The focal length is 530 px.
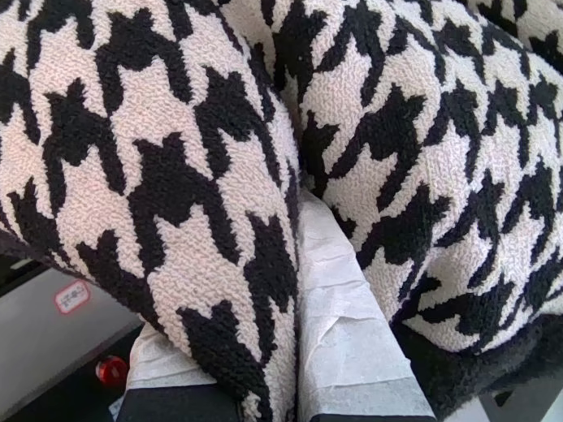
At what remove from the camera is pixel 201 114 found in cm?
8.9

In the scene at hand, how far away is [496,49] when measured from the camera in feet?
0.42

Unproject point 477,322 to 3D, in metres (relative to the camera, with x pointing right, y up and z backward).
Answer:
(0.043, -0.025, -0.124)

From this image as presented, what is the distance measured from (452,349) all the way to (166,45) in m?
0.09

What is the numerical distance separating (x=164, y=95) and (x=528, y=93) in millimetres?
87

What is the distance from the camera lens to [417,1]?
123mm

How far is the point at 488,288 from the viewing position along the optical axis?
0.12 metres

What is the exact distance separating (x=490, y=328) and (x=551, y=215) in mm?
29

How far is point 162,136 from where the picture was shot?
0.09 metres

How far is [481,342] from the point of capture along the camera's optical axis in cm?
12.6

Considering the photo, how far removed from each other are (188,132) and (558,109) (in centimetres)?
9.5

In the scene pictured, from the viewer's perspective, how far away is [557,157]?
13.3 centimetres

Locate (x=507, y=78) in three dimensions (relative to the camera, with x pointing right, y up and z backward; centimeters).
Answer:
(5.0, 3.0, -12.8)

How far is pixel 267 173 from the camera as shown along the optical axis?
92mm

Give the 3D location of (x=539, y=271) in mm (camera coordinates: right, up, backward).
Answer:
(59, -14, -131)

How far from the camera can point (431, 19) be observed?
0.12 meters
